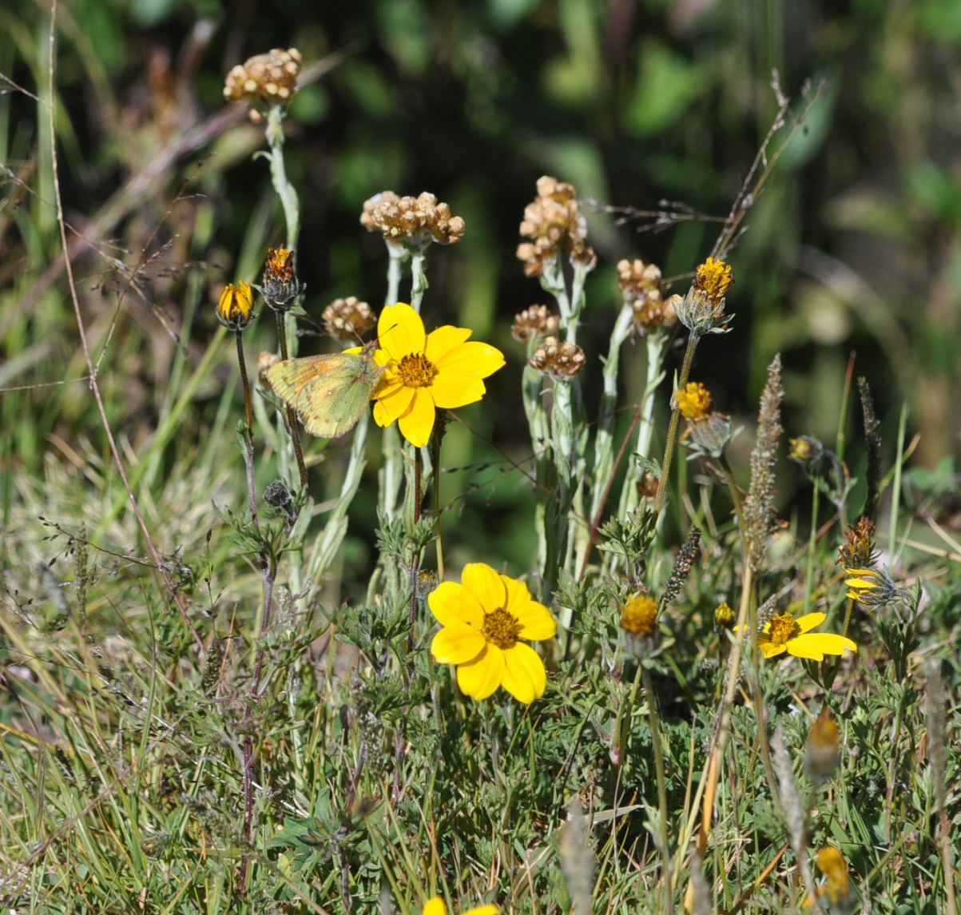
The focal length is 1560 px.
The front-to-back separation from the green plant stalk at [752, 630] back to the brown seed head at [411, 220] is 76 millimeters.
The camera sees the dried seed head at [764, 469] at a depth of 413 millimeters.
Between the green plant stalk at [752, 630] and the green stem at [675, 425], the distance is 66 millimeters.
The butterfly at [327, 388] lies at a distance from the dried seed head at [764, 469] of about 135 millimeters.
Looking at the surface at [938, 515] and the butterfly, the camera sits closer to the butterfly.
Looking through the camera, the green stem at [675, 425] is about 445 millimeters away.
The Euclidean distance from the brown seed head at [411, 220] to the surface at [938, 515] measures 288 millimeters.
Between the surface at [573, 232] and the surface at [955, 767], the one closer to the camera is the surface at [955, 767].
